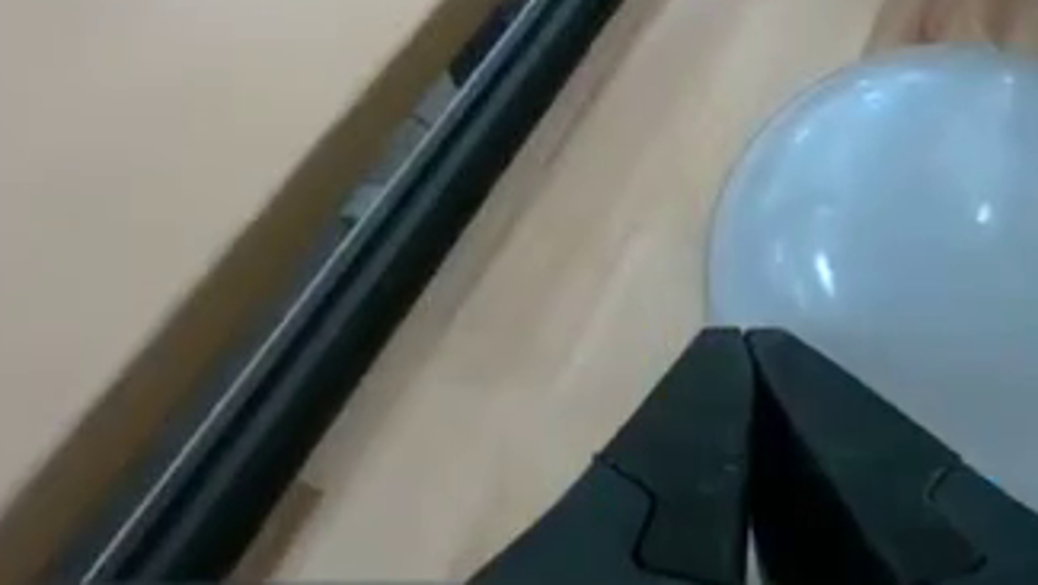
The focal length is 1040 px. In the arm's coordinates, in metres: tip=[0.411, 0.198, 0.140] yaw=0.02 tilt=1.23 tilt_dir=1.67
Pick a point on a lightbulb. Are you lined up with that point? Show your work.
Lightbulb: at (950, 215)
Spot straight below the gripper: below the image
Gap right in the image: about 0.025 m
Gap up in the image: about 0.014 m
Image right, in the arm's axes = (cos(yaw), sin(yaw)) = (cos(0.02), sin(0.02)) = (1.000, 0.020)
Image up, in the arm's axes = (-sin(yaw), cos(yaw)) = (-0.020, 1.000)
Move = gap right * image right + gap up * image up = 0.025 * (1.000, 0.020) + 0.014 * (-0.020, 1.000) = (0.025, 0.015) m
New position = tip + move = (0.411, 0.198) + (0.025, 0.015) = (0.436, 0.213) m
Distance to move = sqrt(0.025^2 + 0.015^2) = 0.029 m
Lined up (within 0.02 m)? 0.029 >= 0.02, so no
